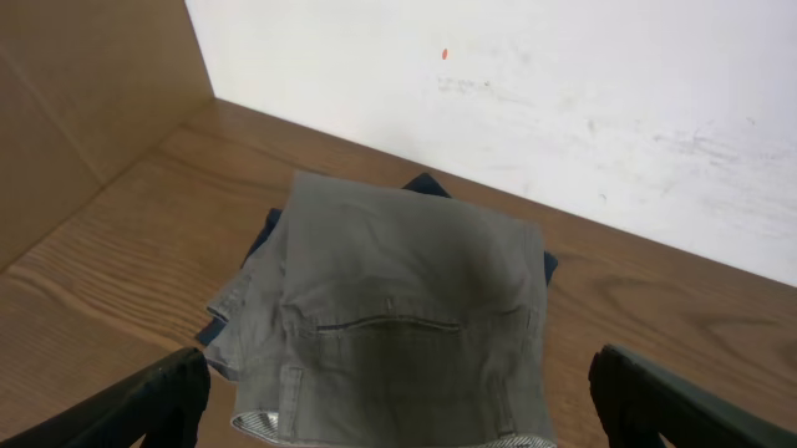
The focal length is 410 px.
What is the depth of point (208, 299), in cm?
42.3
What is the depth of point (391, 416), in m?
0.29
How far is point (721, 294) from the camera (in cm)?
48.0
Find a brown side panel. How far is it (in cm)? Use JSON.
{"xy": [75, 112], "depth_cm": 43.5}
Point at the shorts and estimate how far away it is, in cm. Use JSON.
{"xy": [399, 299], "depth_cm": 36.3}
